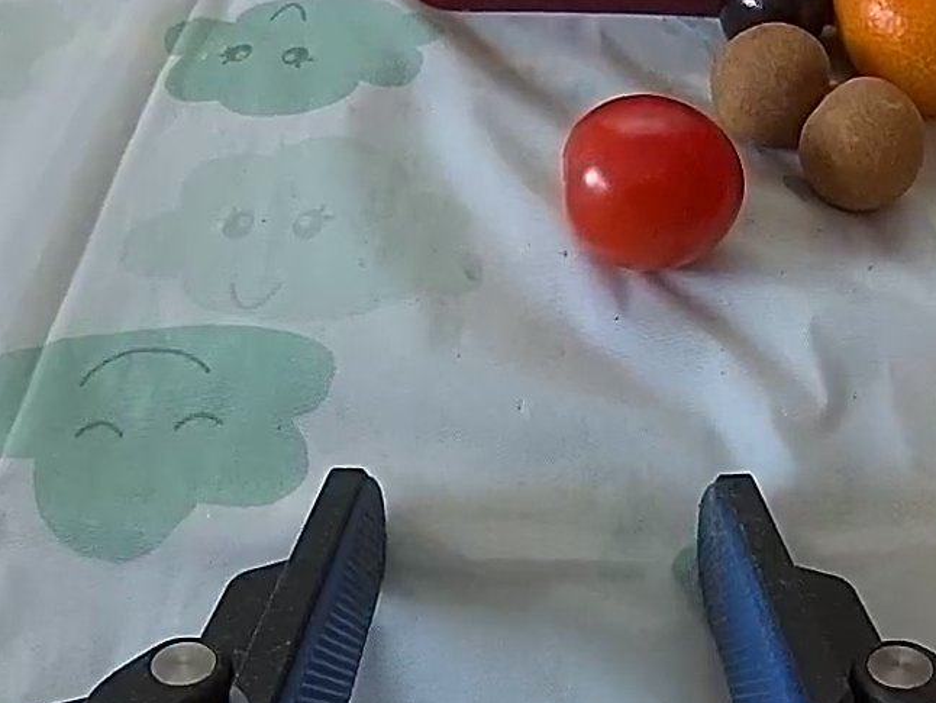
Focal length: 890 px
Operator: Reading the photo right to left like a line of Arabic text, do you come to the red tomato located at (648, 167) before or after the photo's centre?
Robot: before
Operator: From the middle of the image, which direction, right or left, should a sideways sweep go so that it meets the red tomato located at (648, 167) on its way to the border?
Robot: right
